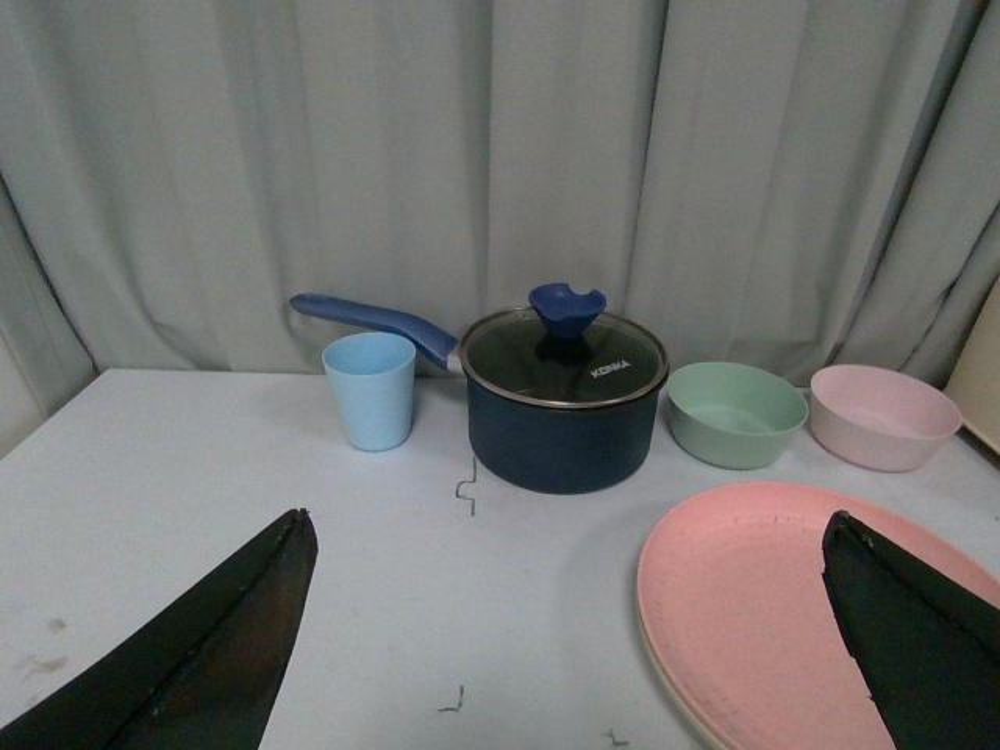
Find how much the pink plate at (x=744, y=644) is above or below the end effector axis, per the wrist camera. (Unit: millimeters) 250 millimetres down
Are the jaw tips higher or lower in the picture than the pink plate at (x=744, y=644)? higher
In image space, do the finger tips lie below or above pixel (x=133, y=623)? above
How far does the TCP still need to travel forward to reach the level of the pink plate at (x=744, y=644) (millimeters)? 165 millimetres
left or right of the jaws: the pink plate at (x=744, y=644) right
